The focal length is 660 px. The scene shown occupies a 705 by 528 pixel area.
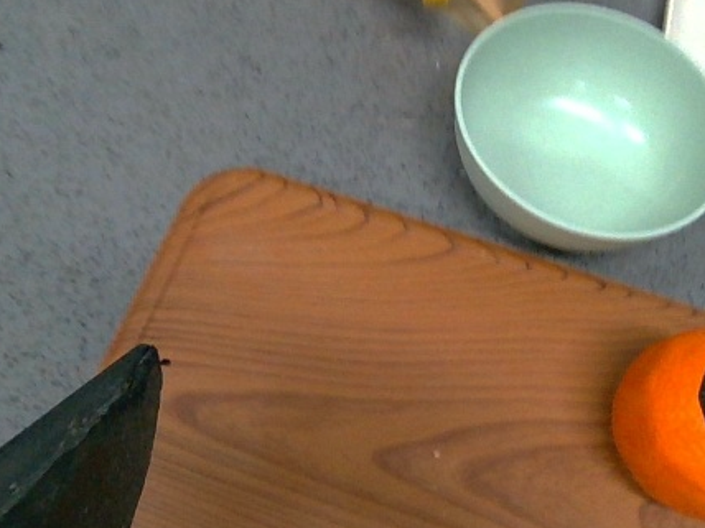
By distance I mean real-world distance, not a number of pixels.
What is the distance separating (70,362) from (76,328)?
0.02 m

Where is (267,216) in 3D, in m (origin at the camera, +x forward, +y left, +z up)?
(0.329, 0.042, 0.024)

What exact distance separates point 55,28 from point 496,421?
0.33 m

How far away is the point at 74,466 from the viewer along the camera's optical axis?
0.08 m

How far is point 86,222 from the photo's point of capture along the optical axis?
13.09 inches

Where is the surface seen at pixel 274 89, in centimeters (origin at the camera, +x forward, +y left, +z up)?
(37.7, 4.5, 10.0)

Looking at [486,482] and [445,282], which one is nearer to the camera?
[486,482]

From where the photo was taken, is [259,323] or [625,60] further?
[625,60]

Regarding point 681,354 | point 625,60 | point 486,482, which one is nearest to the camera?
point 681,354

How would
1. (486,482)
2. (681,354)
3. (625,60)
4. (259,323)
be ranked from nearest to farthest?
(681,354) → (486,482) → (259,323) → (625,60)

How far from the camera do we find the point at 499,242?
0.34 meters

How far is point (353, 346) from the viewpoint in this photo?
0.30 metres

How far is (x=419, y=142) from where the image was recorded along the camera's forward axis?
36.7 cm

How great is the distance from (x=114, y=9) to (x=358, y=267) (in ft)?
0.75

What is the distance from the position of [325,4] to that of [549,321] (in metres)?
0.24

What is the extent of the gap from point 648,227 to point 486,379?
0.357 feet

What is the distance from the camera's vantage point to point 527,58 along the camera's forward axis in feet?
1.14

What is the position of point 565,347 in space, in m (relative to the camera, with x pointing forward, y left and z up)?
(0.311, -0.101, -0.040)

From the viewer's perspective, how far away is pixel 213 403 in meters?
0.29

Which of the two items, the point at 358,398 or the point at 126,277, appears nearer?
the point at 358,398

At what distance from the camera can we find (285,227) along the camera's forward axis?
1.074 feet

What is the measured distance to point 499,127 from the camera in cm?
35.4

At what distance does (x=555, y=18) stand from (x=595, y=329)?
16.2 centimetres
